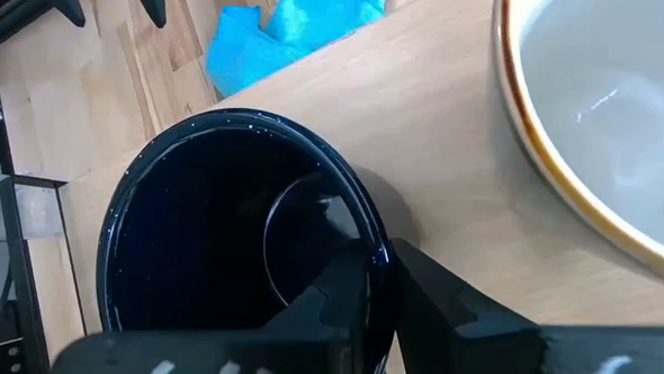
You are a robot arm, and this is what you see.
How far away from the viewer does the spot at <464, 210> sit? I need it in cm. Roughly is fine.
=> The spot at <464, 210> has a depth from the camera of 17 cm.
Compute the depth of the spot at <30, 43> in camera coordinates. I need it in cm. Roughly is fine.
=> The z-distance from the camera to the spot at <30, 43> is 51 cm.
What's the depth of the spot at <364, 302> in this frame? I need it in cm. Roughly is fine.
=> In this image, the depth of the spot at <364, 302> is roughly 8 cm.
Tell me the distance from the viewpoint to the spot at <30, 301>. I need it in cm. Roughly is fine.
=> The spot at <30, 301> sits 21 cm from the camera.
